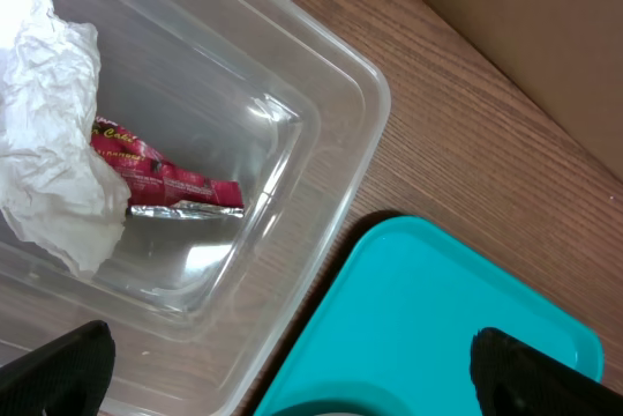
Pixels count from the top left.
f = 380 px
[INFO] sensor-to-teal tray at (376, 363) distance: 31.0 cm
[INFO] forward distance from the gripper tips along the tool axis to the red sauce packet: 12.8 cm
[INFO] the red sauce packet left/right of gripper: left
